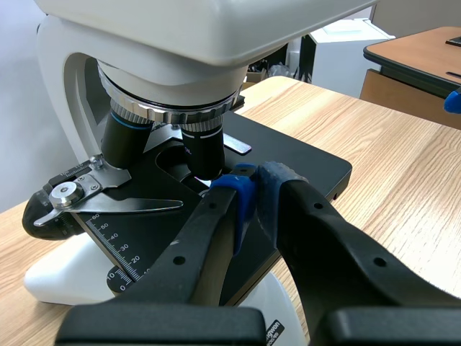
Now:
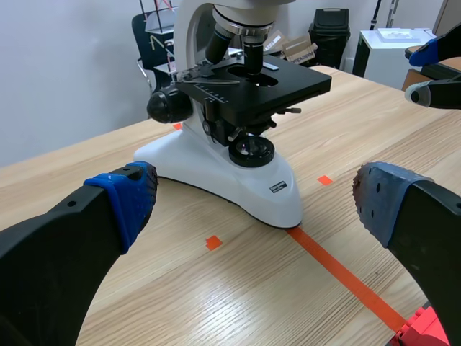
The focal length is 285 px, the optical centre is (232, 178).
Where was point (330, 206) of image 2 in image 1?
hidden
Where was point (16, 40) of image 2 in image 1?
out of view
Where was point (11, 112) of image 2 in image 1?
out of view
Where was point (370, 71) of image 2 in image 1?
[319, 68]
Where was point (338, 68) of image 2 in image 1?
[285, 64]
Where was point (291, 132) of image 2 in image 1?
hidden
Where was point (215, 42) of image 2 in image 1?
[115, 134]
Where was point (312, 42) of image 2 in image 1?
hidden
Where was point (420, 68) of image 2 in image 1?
[379, 67]
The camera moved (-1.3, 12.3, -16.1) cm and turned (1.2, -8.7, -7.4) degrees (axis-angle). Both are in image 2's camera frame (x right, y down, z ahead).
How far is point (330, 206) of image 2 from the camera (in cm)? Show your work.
In image 1: hidden, so can't triangulate
Depth ≈ 42.1 cm
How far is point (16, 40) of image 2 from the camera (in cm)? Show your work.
In image 1: out of view, so can't triangulate
Depth ≈ 123.4 cm
